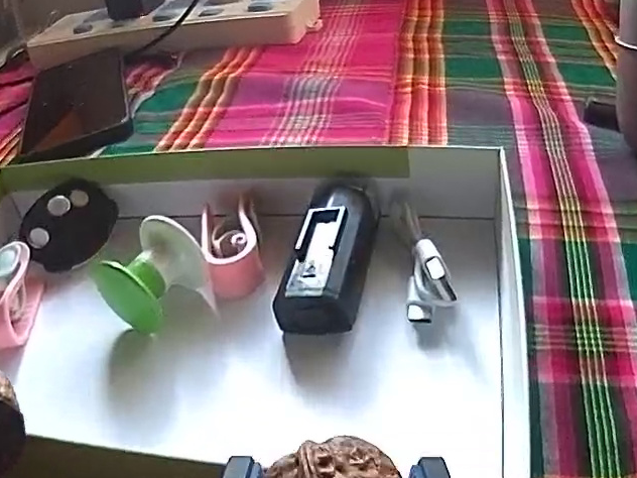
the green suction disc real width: 29 mm.
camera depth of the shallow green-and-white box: 201 mm.
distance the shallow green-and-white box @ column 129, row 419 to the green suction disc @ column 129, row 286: 46 mm.
